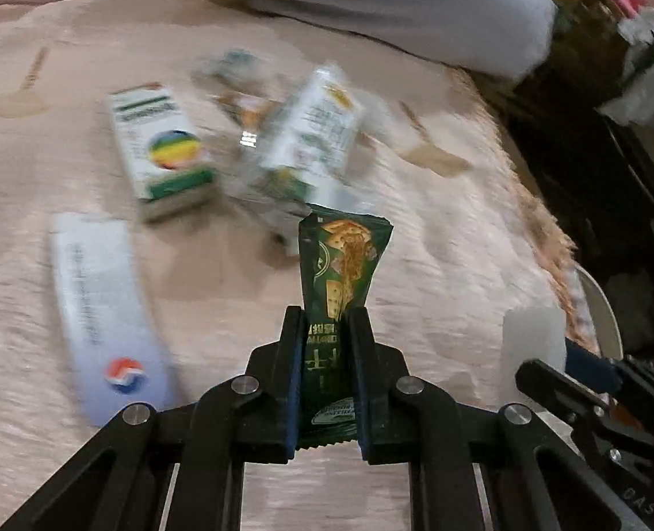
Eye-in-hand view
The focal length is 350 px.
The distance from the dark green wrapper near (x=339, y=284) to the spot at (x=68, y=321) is 135 millimetres.
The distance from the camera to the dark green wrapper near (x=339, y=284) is 106 millimetres.
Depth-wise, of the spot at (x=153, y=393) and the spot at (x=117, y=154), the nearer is the spot at (x=153, y=393).
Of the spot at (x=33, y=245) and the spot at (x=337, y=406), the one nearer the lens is the spot at (x=337, y=406).
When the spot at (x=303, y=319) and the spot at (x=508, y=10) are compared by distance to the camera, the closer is the spot at (x=303, y=319).
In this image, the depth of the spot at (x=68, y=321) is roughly 138 millimetres.
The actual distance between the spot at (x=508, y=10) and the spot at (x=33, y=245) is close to 452 millimetres.
